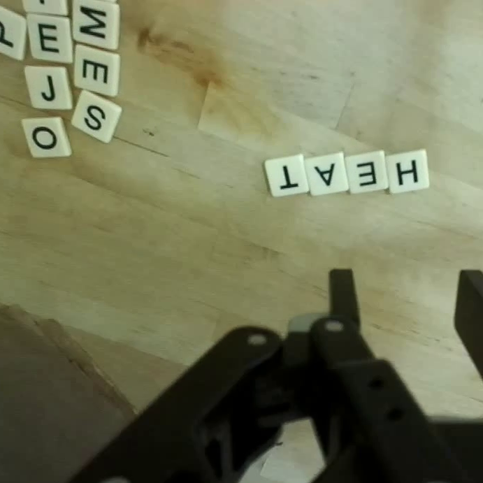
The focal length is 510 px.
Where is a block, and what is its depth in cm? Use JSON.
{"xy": [98, 112], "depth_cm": 23.8}
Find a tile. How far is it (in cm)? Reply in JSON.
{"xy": [96, 75], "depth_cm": 23.0}
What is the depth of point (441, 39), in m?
0.218
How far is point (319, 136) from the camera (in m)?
0.240
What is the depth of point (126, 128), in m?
0.244
